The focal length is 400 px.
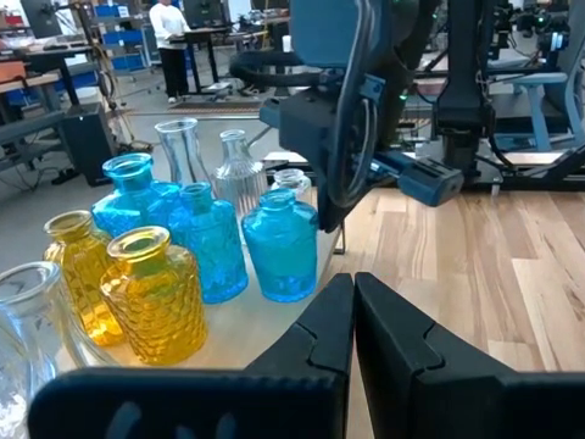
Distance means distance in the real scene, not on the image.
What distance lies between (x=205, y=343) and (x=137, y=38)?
5.39m

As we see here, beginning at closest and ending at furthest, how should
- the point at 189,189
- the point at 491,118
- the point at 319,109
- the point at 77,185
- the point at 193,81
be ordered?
the point at 319,109, the point at 189,189, the point at 491,118, the point at 77,185, the point at 193,81

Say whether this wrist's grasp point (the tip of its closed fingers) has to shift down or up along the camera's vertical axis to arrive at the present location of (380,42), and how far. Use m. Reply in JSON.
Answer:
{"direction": "up", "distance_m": 0.121}

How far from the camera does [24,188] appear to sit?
3460mm

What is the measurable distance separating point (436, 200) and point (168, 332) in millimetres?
227

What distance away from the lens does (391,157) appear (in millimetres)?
297

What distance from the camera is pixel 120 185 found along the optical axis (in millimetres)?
385

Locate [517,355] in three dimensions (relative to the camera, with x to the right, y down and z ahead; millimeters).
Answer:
(202, 122, 337)

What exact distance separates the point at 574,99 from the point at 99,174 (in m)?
3.38

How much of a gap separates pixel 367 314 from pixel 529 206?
0.59 metres

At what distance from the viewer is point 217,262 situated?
1.247 feet

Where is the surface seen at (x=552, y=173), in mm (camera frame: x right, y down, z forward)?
(415, -73, 599)

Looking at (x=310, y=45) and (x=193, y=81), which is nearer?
(x=310, y=45)

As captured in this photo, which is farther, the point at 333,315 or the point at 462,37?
the point at 462,37

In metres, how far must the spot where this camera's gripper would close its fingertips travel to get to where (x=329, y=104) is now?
0.19

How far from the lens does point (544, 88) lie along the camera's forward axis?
1.88 m

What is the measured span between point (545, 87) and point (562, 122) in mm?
199

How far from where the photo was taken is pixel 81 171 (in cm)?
340.4

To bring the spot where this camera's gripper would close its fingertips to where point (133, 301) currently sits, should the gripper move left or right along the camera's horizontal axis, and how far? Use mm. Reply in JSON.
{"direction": "left", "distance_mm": 134}

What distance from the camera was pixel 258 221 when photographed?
35.0cm

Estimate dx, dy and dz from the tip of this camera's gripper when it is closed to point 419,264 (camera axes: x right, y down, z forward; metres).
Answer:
(0.139, 0.035, 0.368)

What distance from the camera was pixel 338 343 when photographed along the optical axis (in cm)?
6.5

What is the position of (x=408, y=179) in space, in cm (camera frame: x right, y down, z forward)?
(8.3, -2.8, 27.7)

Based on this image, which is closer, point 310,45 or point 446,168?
point 310,45

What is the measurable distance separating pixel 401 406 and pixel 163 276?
0.870 ft

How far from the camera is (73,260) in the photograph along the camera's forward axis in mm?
315

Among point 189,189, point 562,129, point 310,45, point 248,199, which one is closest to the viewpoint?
point 310,45
